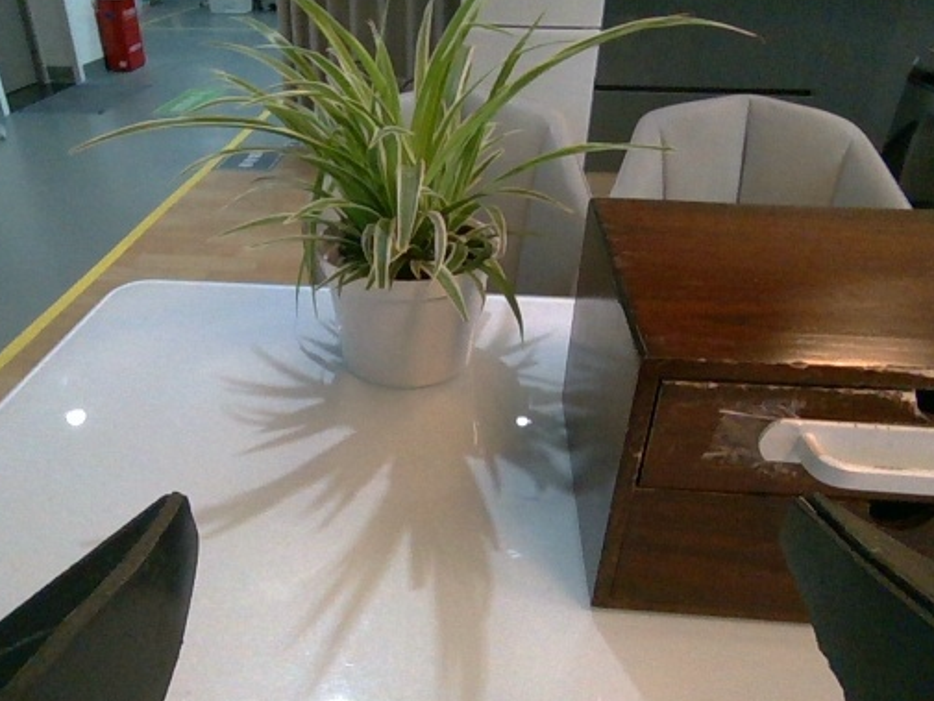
The approach depth from the fingertips to the handle at 897,459 is about 0.24 metres.
To line up with the handle at 897,459, the gripper must shift right.
